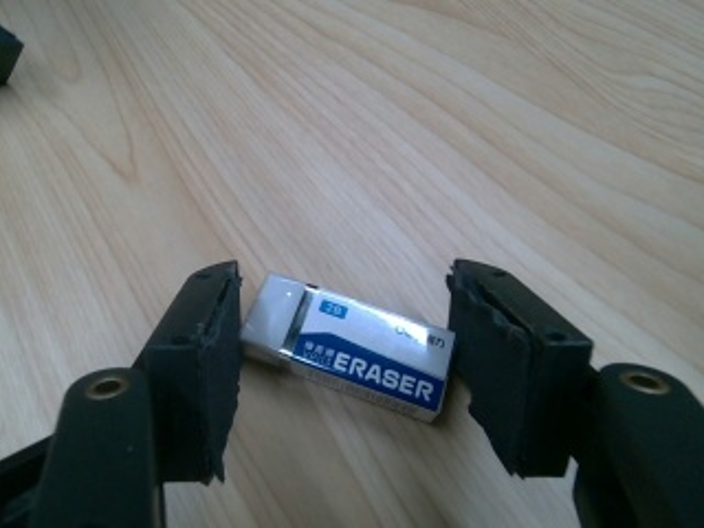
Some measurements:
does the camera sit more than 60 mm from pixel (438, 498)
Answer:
yes
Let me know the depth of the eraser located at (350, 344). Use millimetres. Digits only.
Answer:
83
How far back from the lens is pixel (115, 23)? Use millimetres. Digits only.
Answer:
165
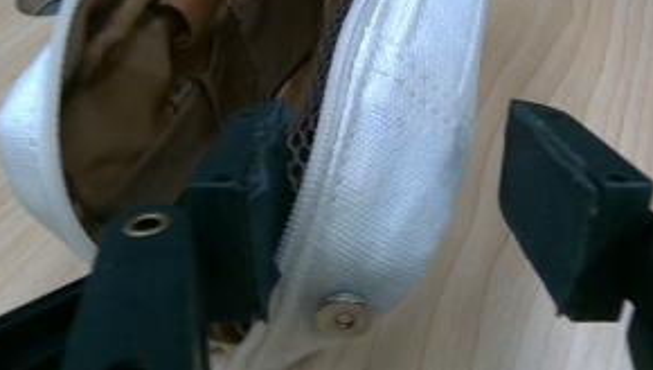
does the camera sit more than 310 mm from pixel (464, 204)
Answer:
no
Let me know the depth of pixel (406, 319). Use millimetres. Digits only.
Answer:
168
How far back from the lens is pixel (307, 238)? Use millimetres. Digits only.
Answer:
89
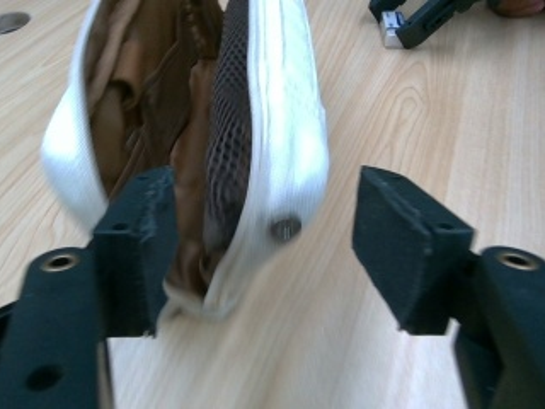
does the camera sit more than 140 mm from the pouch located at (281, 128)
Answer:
no
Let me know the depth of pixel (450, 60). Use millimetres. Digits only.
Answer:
322
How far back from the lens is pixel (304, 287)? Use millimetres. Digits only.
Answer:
187
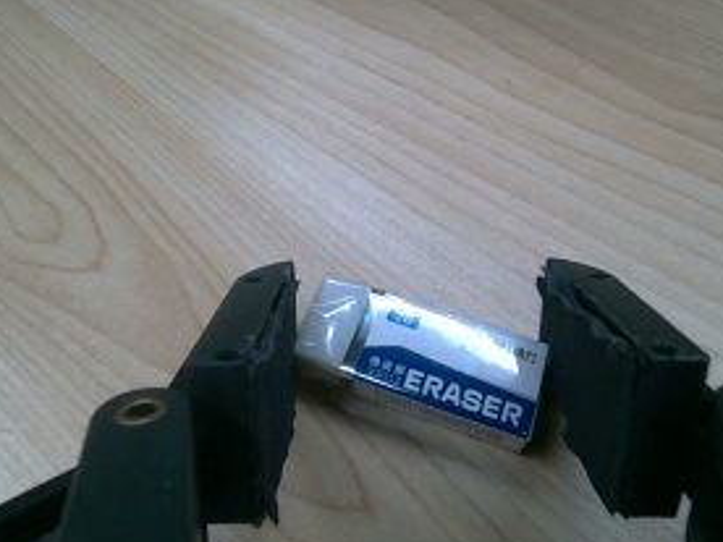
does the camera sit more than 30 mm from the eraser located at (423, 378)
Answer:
yes
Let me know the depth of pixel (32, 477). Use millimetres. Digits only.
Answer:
104
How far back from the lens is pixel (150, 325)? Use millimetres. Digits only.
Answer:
118
